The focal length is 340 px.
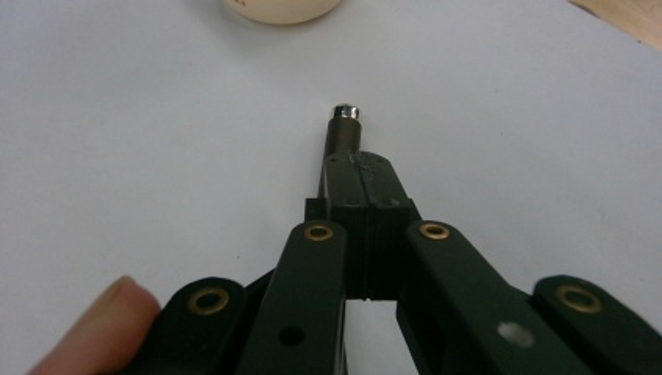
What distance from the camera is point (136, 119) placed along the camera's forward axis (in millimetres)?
205

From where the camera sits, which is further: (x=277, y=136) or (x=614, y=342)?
(x=277, y=136)

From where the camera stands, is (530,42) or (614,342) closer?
(614,342)

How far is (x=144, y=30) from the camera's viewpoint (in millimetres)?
237

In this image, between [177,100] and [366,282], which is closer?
[366,282]

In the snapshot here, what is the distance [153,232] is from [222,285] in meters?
0.134

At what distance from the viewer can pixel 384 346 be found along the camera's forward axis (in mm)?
156

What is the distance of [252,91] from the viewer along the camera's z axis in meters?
0.217

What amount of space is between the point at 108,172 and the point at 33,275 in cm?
6.1

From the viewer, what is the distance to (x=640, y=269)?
174 mm

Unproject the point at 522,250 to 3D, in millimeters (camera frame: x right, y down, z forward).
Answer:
(101, 33, 177)

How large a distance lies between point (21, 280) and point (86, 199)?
0.154 ft

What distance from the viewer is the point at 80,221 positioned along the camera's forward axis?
0.178 meters

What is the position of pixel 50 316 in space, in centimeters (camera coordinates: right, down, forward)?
(-13.1, 6.1, 15.8)

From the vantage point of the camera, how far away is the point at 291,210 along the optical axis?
184mm

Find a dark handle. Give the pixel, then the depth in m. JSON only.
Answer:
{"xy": [344, 136], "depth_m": 0.186}

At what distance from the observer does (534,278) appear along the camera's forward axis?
171 mm

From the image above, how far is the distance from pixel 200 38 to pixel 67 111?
95 mm
